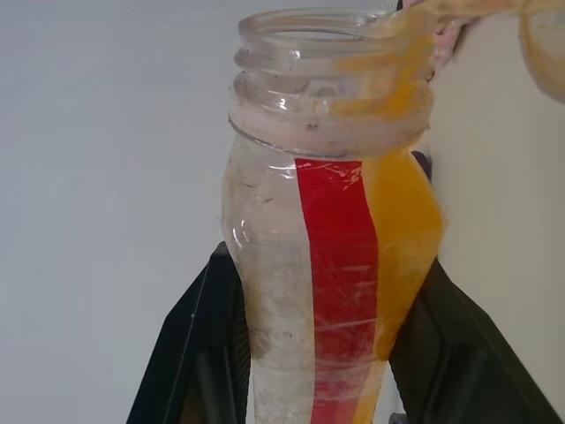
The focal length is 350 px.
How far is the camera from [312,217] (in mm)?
65

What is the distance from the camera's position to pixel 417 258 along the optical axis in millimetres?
64

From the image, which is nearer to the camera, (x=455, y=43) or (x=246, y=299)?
(x=246, y=299)

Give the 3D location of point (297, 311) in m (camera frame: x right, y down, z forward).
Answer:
(0.003, 0.019, 0.068)

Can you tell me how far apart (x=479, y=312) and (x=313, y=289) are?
0.030 meters

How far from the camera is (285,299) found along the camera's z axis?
0.220ft

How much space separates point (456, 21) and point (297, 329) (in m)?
0.464

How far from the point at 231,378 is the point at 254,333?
0.012m

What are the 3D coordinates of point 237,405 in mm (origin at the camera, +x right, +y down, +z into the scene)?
(-9, 38, 69)

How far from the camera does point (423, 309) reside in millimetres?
62

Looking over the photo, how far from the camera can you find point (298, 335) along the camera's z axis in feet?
0.233

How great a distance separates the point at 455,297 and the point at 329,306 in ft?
0.075

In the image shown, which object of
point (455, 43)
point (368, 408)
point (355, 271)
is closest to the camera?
point (355, 271)

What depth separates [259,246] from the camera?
66mm

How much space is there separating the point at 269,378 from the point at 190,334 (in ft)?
0.102

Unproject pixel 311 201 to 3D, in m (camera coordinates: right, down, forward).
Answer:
(0.005, -0.002, 0.067)

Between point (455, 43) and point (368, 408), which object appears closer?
point (368, 408)

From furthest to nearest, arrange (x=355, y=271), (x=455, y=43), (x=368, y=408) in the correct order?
(x=455, y=43)
(x=368, y=408)
(x=355, y=271)

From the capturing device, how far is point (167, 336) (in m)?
0.061

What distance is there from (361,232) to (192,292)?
0.034 m

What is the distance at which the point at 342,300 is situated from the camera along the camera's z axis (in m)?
0.065

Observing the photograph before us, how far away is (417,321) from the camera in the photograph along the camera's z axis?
0.212 feet
